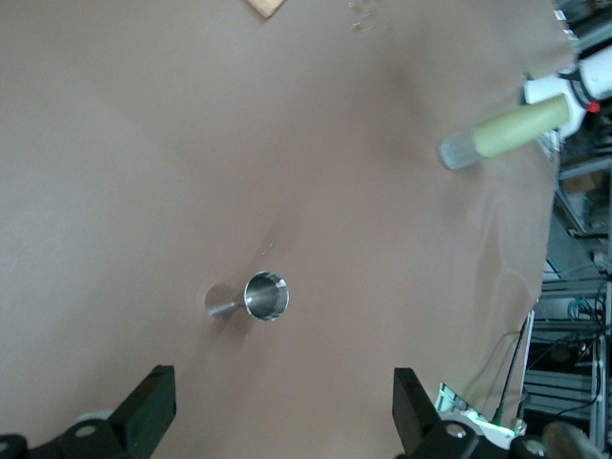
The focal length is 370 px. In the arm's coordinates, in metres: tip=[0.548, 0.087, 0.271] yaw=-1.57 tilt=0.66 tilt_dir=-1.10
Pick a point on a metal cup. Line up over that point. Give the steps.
Metal cup: at (264, 296)
Where the gripper would land: (152, 336)
Error right in the picture ≈ 0.086 m
Error up in the picture ≈ 0.039 m
Picture right, in the arm's axes = (cos(yaw), sin(yaw)) = (cos(-1.57), sin(-1.57)) = (0.001, -1.000)
Picture up, in the arm's axes = (-sin(yaw), cos(yaw)) = (1.000, 0.001)
Move = error right × picture right + error up × picture up = 0.086 × (0.001, -1.000) + 0.039 × (1.000, 0.001) = (0.039, -0.086) m
Goal = tip + move = (0.548, 0.087) + (0.039, -0.086) = (0.587, 0.001) m
Distance to move = √(0.039² + (-0.086)²) = 0.094 m
Lined up before the move (within 0.02 m)? 0.094 ≥ 0.02, so no
